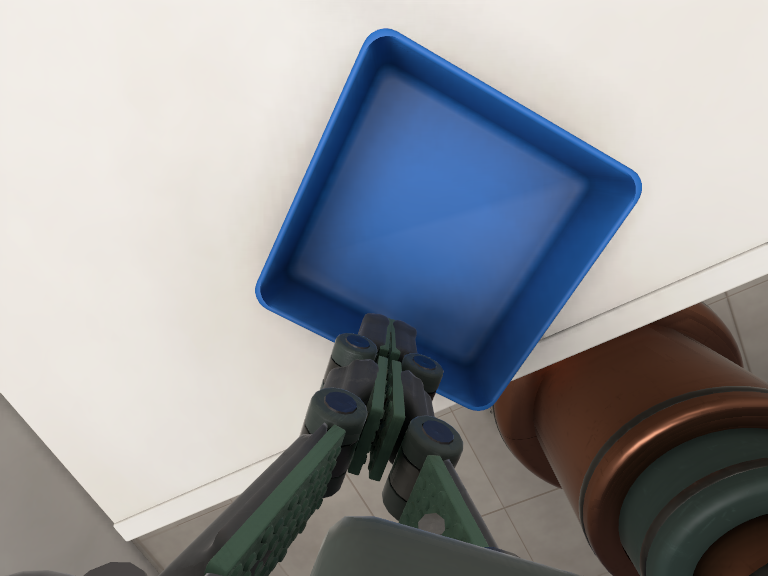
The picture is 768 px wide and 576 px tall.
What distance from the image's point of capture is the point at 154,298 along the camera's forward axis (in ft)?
0.801

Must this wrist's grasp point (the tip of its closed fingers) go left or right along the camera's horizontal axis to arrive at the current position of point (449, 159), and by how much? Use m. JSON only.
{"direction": "right", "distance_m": 0.035}

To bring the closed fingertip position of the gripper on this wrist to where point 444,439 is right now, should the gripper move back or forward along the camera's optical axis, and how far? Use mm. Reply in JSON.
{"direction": "back", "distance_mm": 63}

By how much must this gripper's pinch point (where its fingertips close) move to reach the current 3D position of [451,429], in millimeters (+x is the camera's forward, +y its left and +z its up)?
(-56, -20, -10)

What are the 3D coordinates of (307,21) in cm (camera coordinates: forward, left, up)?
(19.8, 3.8, 13.2)

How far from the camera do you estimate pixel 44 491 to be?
3.643 ft

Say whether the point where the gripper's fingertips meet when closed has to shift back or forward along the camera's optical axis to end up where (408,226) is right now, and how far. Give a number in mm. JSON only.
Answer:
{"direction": "forward", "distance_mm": 52}

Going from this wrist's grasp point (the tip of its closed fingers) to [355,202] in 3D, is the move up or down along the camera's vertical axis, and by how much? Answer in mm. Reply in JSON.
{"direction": "up", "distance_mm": 77}

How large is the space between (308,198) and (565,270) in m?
0.127

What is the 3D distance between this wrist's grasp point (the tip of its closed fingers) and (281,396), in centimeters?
11.9

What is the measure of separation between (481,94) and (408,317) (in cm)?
12.4

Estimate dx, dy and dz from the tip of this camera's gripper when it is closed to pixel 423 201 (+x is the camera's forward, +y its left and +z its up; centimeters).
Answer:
(4.8, -2.2, 7.7)

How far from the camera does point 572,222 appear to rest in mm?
209

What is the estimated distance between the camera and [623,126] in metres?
0.206

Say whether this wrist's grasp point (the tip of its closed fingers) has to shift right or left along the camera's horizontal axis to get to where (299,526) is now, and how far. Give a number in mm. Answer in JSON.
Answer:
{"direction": "left", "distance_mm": 19}

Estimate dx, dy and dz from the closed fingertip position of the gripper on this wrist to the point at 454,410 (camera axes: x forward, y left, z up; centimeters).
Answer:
(91.1, -19.1, -30.0)

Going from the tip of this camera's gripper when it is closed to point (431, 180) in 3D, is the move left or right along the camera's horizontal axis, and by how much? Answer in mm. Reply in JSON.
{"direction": "right", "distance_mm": 26}

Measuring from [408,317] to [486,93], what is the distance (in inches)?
4.95

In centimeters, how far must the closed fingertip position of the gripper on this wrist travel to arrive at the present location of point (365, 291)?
7.1

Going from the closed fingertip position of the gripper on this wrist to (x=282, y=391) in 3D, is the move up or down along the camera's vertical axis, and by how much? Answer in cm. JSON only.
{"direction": "down", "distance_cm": 3.7}
